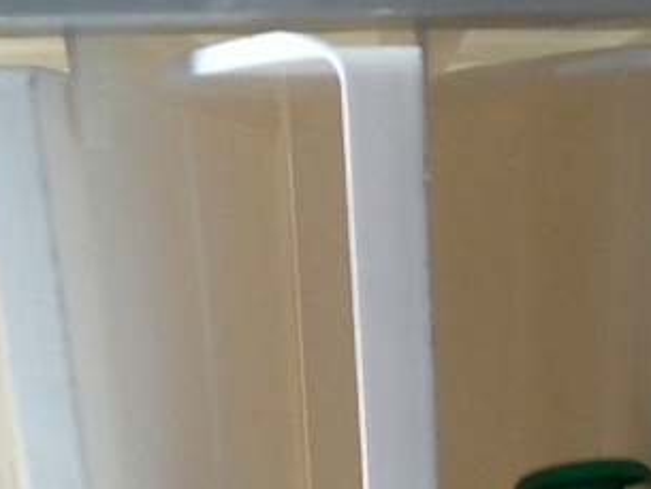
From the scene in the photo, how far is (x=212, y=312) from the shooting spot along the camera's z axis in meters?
0.226

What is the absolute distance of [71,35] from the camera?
6.07 inches

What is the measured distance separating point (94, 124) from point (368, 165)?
0.063 m

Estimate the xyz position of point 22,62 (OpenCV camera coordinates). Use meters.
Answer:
(-0.053, -0.032, 0.162)

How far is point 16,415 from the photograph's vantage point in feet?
0.532

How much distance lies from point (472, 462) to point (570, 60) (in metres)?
0.136

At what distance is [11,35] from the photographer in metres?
0.155

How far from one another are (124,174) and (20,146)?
1.14 inches

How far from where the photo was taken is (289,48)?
5.79 inches

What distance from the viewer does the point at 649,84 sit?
0.166 m

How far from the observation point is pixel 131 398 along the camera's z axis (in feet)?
0.596

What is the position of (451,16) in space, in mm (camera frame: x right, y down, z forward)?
(22, -38, 143)

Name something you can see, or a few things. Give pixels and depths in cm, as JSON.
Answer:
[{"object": "green-capped button", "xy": [585, 487], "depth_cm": 20.3}]

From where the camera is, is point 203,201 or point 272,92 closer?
point 272,92

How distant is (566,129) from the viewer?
236 mm

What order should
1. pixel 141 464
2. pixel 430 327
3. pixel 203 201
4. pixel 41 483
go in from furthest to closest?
1. pixel 203 201
2. pixel 141 464
3. pixel 41 483
4. pixel 430 327

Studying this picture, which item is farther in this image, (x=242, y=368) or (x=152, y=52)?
(x=242, y=368)
